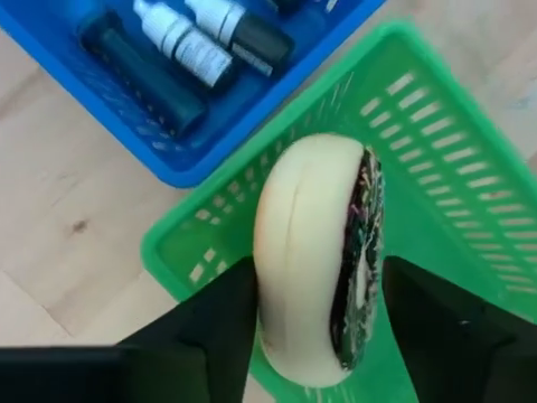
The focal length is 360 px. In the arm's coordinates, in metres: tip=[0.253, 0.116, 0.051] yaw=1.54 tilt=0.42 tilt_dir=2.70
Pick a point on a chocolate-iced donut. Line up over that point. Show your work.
Chocolate-iced donut: pixel (310, 258)
Where the gripper would land: (319, 268)
Offset right in the picture ≈ -0.008 m
Offset up in the picture ≈ 0.005 m
Picture right, in the arm's axes = (cos(yaw), sin(yaw)) = (cos(1.54), sin(1.54)) = (0.031, 1.000)
Picture up, in the arm's axes = (-sin(yaw), cos(yaw)) = (-1.000, 0.031)
Move = offset right × picture right + offset up × picture up = -0.008 × (0.031, 1.000) + 0.005 × (-1.000, 0.031) = (-0.005, -0.008) m
Goal = tip + move = (0.253, 0.116) + (-0.005, -0.008) = (0.248, 0.108) m
Length of the move = √((-0.005)² + (-0.008)²) = 0.009 m
Lined up already (within 0.02 m)? 0.009 < 0.02, so yes
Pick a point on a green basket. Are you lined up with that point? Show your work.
Green basket: pixel (462, 191)
Where the gripper would land: (319, 268)
Offset right in the picture ≈ 0.068 m
Offset up in the picture ≈ 0.025 m
Picture right, in the arm's axes = (cos(yaw), sin(yaw)) = (cos(1.54), sin(1.54)) = (0.031, 1.000)
Picture up, in the arm's axes = (-sin(yaw), cos(yaw)) = (-1.000, 0.031)
Move = offset right × picture right + offset up × picture up = 0.068 × (0.031, 1.000) + 0.025 × (-1.000, 0.031) = (-0.023, 0.069) m
Goal = tip + move = (0.253, 0.116) + (-0.023, 0.069) = (0.230, 0.185) m
Length of the move = √((-0.023)² + 0.069²) = 0.073 m
Lined up (within 0.02 m)? 0.073 ≥ 0.02, so no
